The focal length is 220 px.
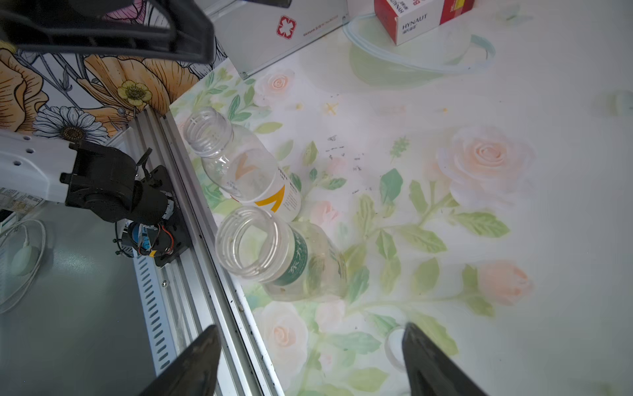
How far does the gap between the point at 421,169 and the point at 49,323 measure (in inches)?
27.93

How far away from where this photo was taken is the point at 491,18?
14.28 inches

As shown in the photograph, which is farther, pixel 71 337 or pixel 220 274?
pixel 71 337

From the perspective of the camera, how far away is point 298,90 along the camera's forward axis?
43.3cm

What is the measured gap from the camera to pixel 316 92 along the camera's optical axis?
417 millimetres

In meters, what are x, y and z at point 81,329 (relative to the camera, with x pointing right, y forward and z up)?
(-0.410, 0.394, -0.203)

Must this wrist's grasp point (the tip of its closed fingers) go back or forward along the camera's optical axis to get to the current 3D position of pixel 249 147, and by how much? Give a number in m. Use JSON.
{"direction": "forward", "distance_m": 0.125}

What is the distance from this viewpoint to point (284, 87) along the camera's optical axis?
1.469 feet

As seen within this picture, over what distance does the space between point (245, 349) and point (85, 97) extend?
0.628 metres

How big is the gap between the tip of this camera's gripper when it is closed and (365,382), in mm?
215

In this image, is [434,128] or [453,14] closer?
[434,128]

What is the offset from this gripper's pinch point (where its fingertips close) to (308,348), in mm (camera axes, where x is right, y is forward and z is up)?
(-3, 185, -116)

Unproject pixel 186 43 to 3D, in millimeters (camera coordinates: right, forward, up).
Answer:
(-47, 84, 58)

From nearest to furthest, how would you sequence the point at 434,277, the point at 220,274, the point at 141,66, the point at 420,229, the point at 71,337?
the point at 434,277
the point at 420,229
the point at 220,274
the point at 71,337
the point at 141,66

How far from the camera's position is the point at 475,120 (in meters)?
0.314

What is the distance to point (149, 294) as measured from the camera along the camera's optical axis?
14.87 inches

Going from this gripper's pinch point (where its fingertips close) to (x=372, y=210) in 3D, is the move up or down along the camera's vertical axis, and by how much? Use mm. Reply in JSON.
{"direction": "up", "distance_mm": 45}

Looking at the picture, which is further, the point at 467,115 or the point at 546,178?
the point at 467,115

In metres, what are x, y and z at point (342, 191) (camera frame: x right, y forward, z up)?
(0.048, 0.336, 0.021)

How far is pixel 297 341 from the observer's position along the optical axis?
28.6 centimetres

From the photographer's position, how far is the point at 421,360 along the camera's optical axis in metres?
0.077

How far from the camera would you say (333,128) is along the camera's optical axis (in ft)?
1.242

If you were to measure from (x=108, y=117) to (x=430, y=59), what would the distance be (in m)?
0.730

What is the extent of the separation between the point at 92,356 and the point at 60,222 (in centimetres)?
32.3

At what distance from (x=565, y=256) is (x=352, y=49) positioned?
1.407 feet

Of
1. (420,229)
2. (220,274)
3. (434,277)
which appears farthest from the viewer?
(220,274)

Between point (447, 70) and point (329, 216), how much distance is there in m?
0.289
